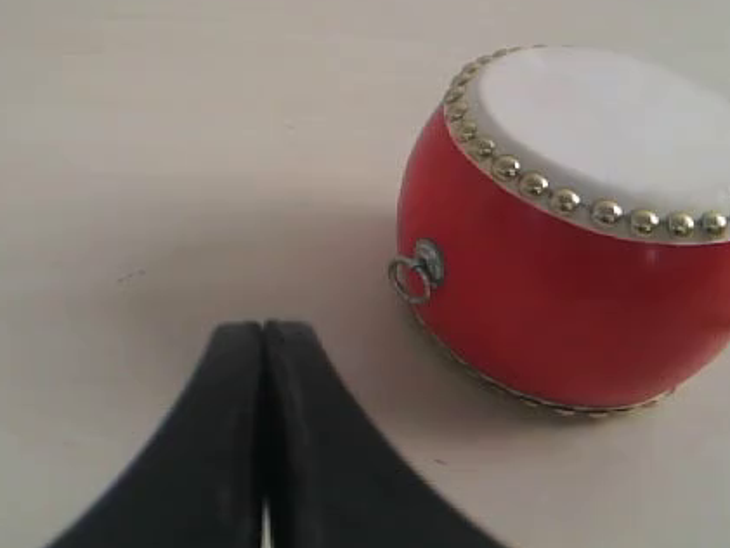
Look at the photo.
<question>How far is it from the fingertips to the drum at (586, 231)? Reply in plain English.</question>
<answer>The fingertips are 7.6 in from the drum at (586, 231).</answer>
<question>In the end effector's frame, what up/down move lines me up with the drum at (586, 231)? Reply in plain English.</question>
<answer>In the end effector's frame, the vertical correction needed to align with the drum at (586, 231) is 1.9 in down.</answer>
